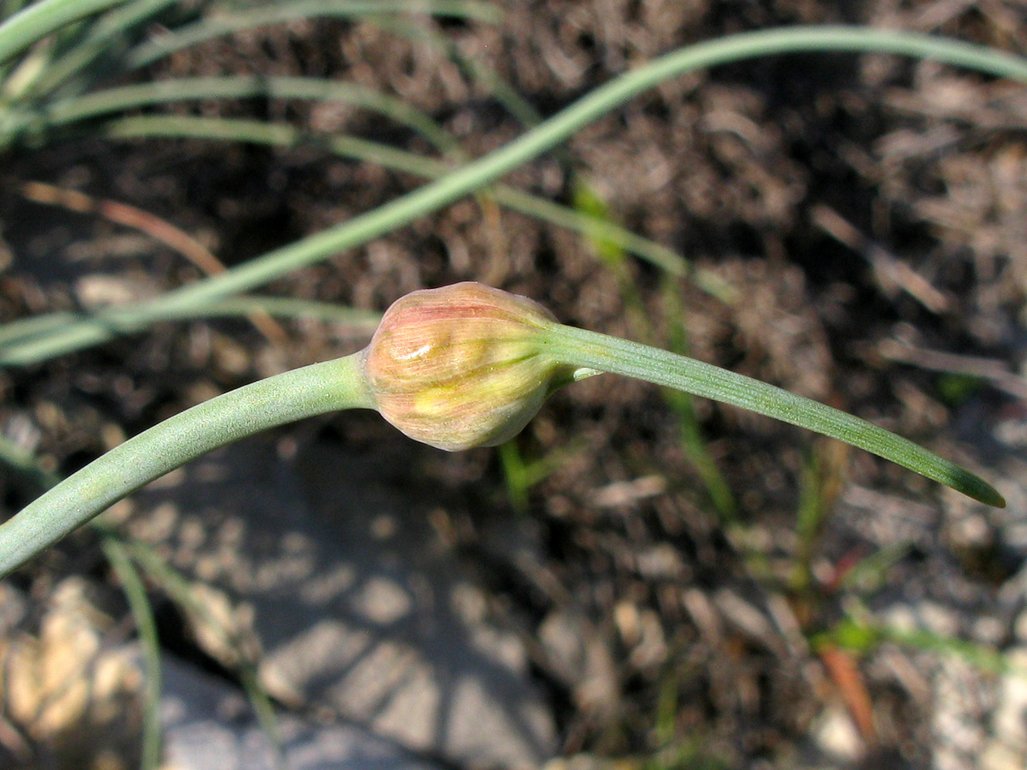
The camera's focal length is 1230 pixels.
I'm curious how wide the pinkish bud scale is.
0.014 m
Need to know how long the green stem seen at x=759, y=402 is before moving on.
0.030 m
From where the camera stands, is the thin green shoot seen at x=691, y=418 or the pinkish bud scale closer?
the pinkish bud scale
